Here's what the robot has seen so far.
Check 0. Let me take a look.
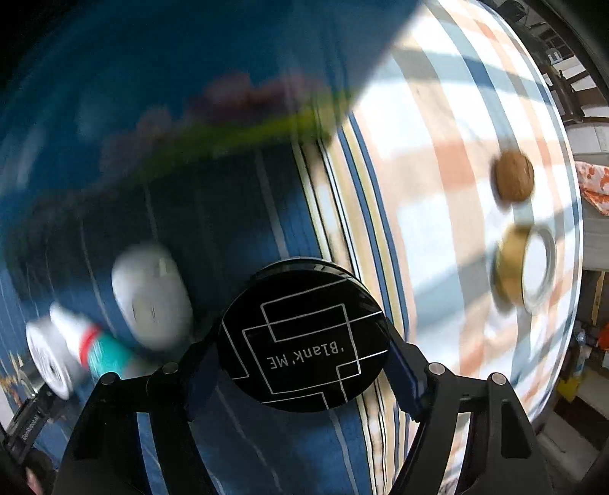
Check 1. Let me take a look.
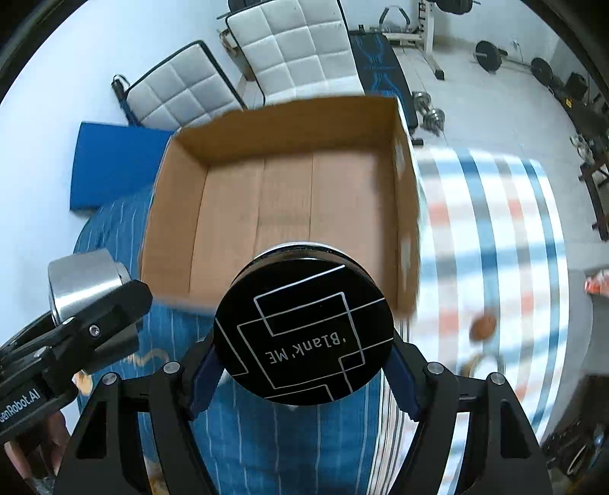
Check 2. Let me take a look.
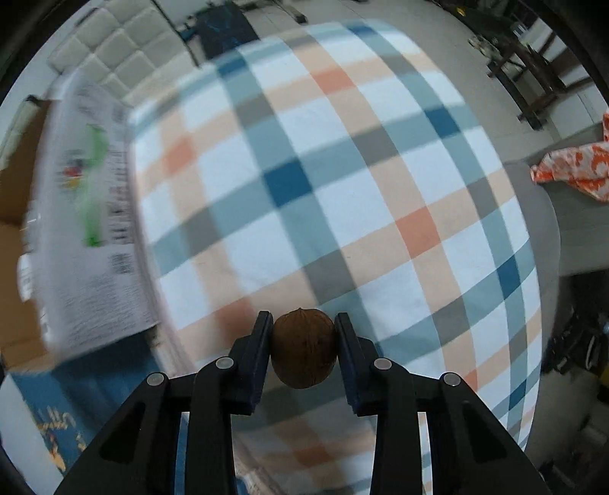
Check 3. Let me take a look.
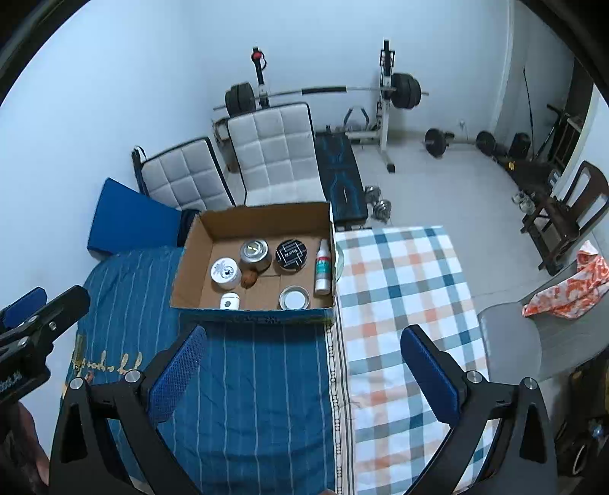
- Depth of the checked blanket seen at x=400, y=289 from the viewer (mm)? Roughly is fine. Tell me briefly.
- Roughly 471mm.
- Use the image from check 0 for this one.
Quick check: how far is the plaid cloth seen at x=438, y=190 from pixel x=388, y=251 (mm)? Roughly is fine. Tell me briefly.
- It's about 46mm.
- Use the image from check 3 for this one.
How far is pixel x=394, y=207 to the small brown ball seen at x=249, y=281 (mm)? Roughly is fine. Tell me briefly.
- Roughly 1329mm in a straight line.
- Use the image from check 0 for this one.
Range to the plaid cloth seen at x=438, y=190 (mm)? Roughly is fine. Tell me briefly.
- That's 109mm.
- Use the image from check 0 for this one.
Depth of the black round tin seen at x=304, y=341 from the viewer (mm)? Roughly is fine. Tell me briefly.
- 87mm.
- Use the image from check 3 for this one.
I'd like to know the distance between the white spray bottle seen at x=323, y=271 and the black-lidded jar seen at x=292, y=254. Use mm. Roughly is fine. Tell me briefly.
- roughly 82mm
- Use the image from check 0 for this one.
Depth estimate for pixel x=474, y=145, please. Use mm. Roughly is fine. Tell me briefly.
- Around 106mm.
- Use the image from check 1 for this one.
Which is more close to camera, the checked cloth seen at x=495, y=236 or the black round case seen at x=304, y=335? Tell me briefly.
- The black round case is closest.
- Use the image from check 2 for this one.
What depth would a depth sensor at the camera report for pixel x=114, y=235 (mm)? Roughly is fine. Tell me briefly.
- Approximately 130mm.
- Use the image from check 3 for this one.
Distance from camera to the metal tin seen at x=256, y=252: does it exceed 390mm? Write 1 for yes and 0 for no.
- 1
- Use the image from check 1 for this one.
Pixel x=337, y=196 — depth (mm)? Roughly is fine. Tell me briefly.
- Roughly 302mm.
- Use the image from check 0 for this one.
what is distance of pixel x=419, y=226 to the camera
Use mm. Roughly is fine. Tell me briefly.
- 111mm.
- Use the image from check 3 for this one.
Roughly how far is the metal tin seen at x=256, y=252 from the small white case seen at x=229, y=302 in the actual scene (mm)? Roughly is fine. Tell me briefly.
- Just about 124mm.
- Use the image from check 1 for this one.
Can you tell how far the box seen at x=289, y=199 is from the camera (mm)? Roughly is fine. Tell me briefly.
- Close to 321mm.
